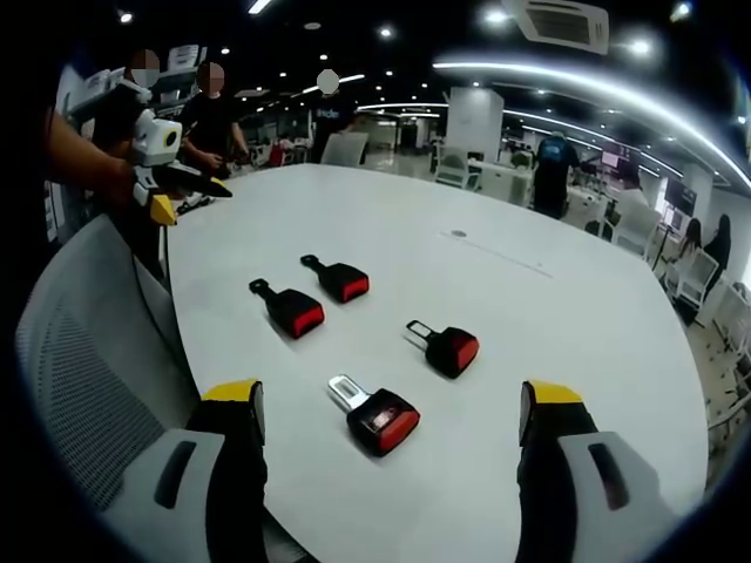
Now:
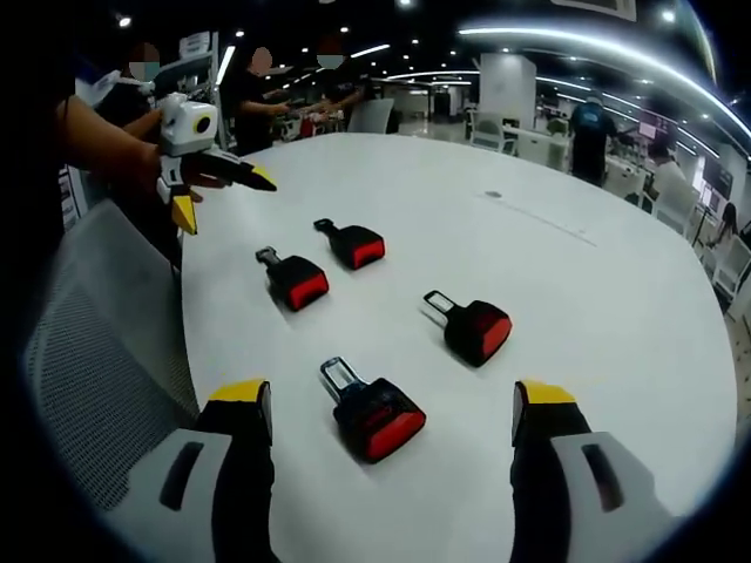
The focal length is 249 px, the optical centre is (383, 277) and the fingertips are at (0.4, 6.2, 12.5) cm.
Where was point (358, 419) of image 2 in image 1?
[367, 420]
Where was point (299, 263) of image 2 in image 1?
[297, 296]
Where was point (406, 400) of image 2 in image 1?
[405, 403]
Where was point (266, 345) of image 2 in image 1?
[274, 367]
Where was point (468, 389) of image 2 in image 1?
[448, 396]
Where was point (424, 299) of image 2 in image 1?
[406, 327]
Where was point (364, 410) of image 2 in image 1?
[371, 413]
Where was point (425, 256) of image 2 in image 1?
[403, 291]
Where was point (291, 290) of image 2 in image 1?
[294, 320]
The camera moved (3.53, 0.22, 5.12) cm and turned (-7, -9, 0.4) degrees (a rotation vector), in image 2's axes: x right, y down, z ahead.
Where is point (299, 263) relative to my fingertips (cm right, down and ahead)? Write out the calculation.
Same point in image 1: (297, 296)
Lens distortion: small
With the camera's turn undone = (297, 296) rotated by (7, 9, -0.4) degrees = (339, 266)
Disparity in x = 339 - 299 = 40 px
Pixels from centre = 339 - 383 = -44 px
Depth = (focal length · move right - pixels from centre · move ahead) / disparity = (249 · 3.53 - (-44) · 5.12) / 40 = (878.97 - (-225.28)) / 40 = 1104.25 / 40 = 27.6 cm
Right of the camera ≈ -9.6 cm
Down from the camera ≈ -1.7 cm
From the fingertips = (right, down, depth) - fingertips = (-9.6, -1.7, 27.6) - (0.4, 6.2, 12.5) = (-10.0, -7.9, 15.1) cm
Between the fingers? no
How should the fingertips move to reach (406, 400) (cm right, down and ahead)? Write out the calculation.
Same point in image 1: (405, 403)
Lens distortion: small
With the camera's turn undone = (405, 403) rotated by (7, 9, -0.4) degrees = (444, 369)
Disparity in x = 444 - 406 = 38 px
Pixels from centre = 444 - 383 = 61 px
Depth = (focal length · move right - pixels from centre · move ahead) / disparity = (249 · 3.53 - 61 · 5.12) / 38 = (878.97 - 312.32) / 38 = 566.65 / 38 = 14.9 cm
Right of the camera ≈ 1.5 cm
Down from the camera ≈ 8.1 cm
From the fingertips = (right, down, depth) - fingertips = (1.5, 8.1, 14.9) - (0.4, 6.2, 12.5) = (1.1, 1.9, 2.4) cm
Between the fingers? no
